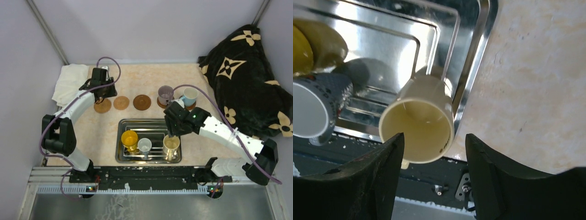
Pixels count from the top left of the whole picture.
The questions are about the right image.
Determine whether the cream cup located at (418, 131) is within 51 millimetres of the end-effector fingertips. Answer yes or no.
no
